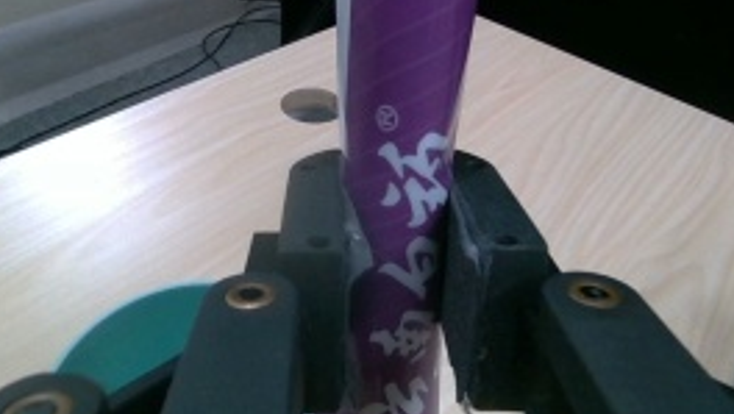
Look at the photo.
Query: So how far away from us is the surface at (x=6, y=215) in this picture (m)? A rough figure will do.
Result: The camera is 0.34 m from the surface at (x=6, y=215).
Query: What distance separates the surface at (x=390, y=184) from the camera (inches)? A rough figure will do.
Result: The depth is 3 in.
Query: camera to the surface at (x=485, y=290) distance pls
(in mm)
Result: Roughly 71 mm.
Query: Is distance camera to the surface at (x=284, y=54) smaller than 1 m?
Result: yes
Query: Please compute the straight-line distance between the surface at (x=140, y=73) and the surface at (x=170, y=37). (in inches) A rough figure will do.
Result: About 8 in.
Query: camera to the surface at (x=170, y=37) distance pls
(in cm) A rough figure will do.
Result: Maybe 171 cm.
